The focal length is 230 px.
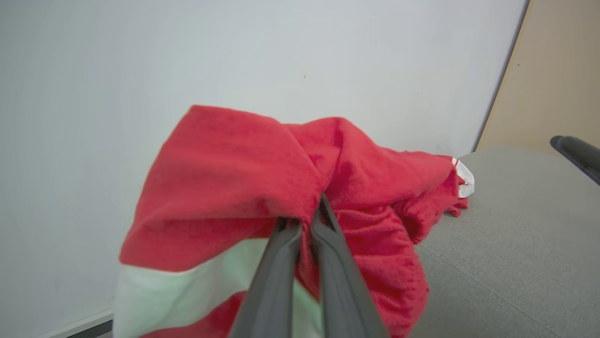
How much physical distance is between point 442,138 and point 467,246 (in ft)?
3.044

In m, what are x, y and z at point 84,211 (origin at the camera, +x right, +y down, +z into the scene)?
(-0.426, 0.063, 0.432)

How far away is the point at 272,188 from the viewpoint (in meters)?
0.086

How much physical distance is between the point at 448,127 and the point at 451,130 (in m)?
0.043

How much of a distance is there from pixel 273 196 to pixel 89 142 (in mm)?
490

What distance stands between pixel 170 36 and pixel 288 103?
285 millimetres

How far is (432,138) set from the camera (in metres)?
1.114

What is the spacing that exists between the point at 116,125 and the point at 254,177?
1.530ft

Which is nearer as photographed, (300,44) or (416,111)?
(300,44)

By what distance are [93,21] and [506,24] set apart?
5.469 ft

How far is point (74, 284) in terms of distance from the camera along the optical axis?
1.542 ft

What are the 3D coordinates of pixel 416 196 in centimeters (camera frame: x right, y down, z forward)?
(5.9, 0.9, 11.4)

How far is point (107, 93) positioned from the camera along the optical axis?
15.12 inches

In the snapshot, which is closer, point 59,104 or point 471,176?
point 59,104

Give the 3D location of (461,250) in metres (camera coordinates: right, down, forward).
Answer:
(0.302, 0.134, 0.417)

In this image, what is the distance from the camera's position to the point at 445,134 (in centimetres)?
117.4

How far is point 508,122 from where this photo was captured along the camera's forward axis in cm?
129.0

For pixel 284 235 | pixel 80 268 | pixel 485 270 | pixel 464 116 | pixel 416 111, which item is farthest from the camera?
pixel 464 116

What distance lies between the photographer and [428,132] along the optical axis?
1061mm

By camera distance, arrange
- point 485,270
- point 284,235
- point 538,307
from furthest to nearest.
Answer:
point 485,270
point 538,307
point 284,235

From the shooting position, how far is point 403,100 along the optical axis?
856 millimetres

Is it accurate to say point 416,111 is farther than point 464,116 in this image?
No

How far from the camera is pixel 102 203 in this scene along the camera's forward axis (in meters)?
0.445
